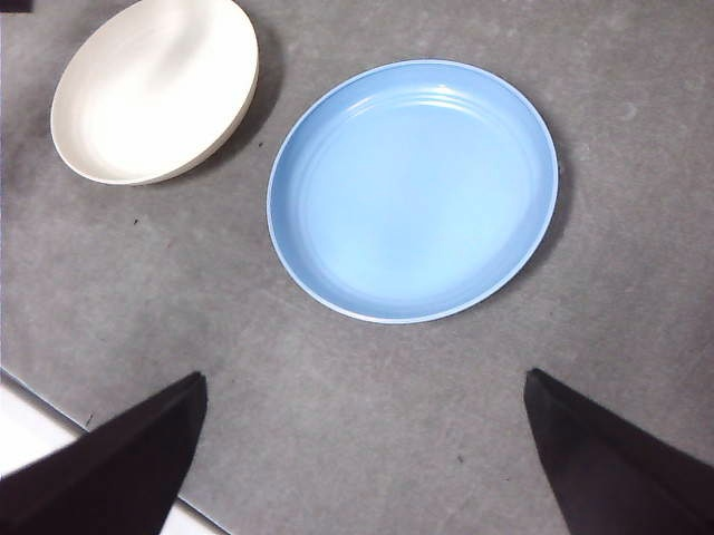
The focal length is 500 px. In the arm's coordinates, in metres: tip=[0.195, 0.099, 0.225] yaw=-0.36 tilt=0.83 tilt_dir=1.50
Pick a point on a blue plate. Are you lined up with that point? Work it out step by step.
Blue plate: at (412, 188)
Spot straight below the gripper: (462, 449)
Gap right in the picture ~ -0.022 m
Gap up in the picture ~ 0.175 m
Picture right, in the arm's axes = (cos(yaw), sin(yaw)) = (cos(-0.36), sin(-0.36)) = (0.936, -0.352)
Picture up, in the arm's axes = (-sin(yaw), cos(yaw)) = (0.352, 0.936)
Move = gap right * picture right + gap up * picture up = -0.022 * (0.936, -0.352) + 0.175 * (0.352, 0.936) = (0.041, 0.172) m
Goal = tip + move = (0.195, 0.099) + (0.041, 0.172) = (0.236, 0.271) m
Length of the move = sqrt(0.041**2 + 0.172**2) = 0.177 m
Lined up (within 0.02 m)? 0.177 >= 0.02, so no
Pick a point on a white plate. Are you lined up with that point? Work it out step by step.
White plate: at (156, 90)
Spot straight below the gripper: (462, 449)
Gap right in the picture ~ -0.248 m
Gap up in the picture ~ 0.302 m
Picture right, in the arm's axes = (cos(yaw), sin(yaw)) = (cos(-0.36), sin(-0.36)) = (0.936, -0.352)
Picture up, in the arm's axes = (-sin(yaw), cos(yaw)) = (0.352, 0.936)
Move = gap right * picture right + gap up * picture up = -0.248 * (0.936, -0.352) + 0.302 * (0.352, 0.936) = (-0.126, 0.370) m
Goal = tip + move = (0.195, 0.099) + (-0.126, 0.370) = (0.069, 0.469) m
Length of the move = sqrt((-0.126)**2 + 0.370**2) = 0.391 m
Lined up (within 0.02 m)? 0.391 >= 0.02, so no
